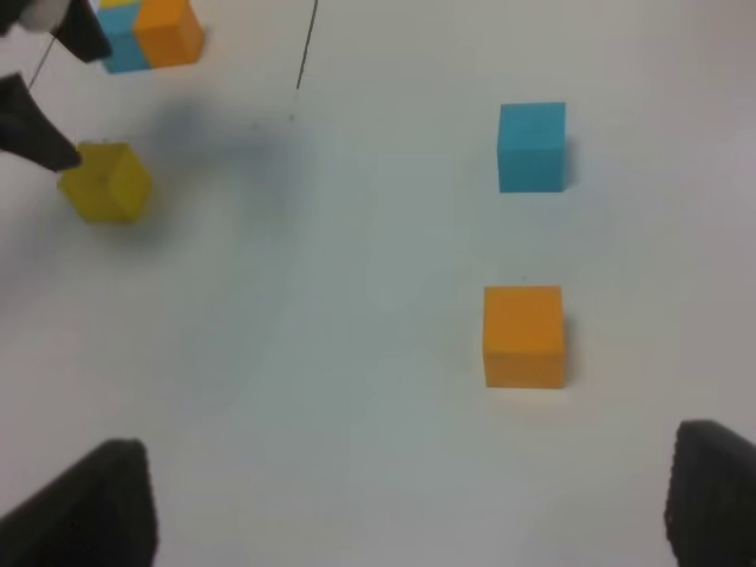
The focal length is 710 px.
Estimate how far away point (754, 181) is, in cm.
44.1
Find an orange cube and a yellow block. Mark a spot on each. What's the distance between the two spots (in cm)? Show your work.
Orange cube: at (523, 325), depth ≈ 36.3 cm
Yellow block: at (109, 189), depth ≈ 48.7 cm
Difference in the image plane ≈ 27.0 cm
Depth difference = 48.7 - 36.3 = 12.4 cm
Straight-line distance = sqrt(difference in the image plane^2 + depth difference^2) = sqrt(27.0^2 + 12.4^2) = 29.7 cm
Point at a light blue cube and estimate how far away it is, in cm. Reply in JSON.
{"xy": [116, 20], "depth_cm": 60.4}
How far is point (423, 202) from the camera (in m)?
0.476
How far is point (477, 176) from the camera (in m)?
0.482
